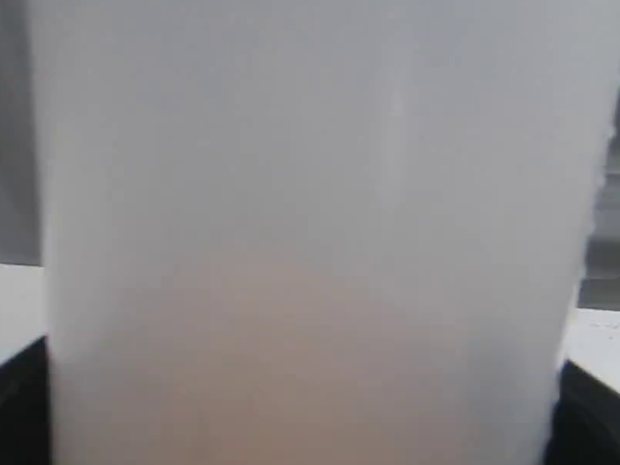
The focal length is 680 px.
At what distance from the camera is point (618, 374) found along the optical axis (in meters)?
0.494

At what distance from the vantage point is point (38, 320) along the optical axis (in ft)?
1.498

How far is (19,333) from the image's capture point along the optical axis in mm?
445

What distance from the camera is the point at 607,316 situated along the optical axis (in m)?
0.540

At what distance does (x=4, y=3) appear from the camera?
0.816m
